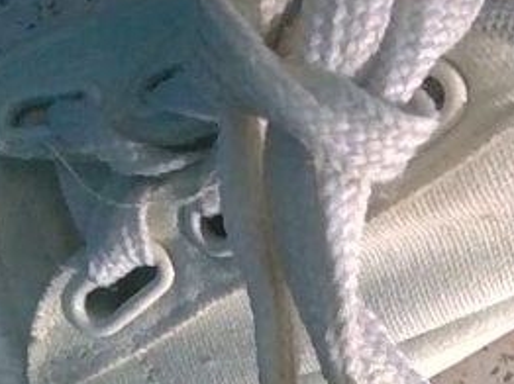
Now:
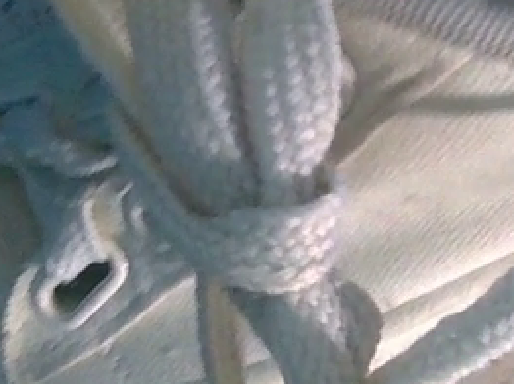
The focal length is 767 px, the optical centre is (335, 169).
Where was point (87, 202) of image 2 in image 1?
[143, 205]
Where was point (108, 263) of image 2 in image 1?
[156, 269]
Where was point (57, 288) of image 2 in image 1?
[92, 294]
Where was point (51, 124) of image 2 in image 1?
[106, 122]
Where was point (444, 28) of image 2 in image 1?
out of view
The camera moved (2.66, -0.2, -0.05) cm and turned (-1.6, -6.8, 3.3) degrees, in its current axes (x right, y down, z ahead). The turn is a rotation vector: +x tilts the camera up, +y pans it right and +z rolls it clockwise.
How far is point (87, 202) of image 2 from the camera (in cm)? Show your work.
Match in image 1: (143, 205)
Lens distortion: small
Corrected for the turn = (143, 205) rotated by (1.6, 6.8, -3.3) degrees = (239, 191)
Parallax in x = 239 - 87 = 152 px
Pixels from centre = 239 - 335 = -96 px
Depth = (focal length * move right - pixels from centre * move ahead) / parallax = (767 * 2.66 - (-96) * (-0.05)) / 152 = (2040.22 - 4.8) / 152 = 2035.42 / 152 = 13.4 cm
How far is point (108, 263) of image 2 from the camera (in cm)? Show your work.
Match in image 1: (156, 269)
Lens distortion: small
Corrected for the turn = (156, 269) rotated by (1.6, 6.8, -3.3) degrees = (255, 253)
Parallax in x = 255 - 108 = 147 px
Pixels from centre = 255 - 335 = -80 px
Depth = (focal length * move right - pixels from centre * move ahead) / parallax = (767 * 2.66 - (-80) * (-0.05)) / 147 = (2040.22 - 4) / 147 = 2036.22 / 147 = 13.9 cm
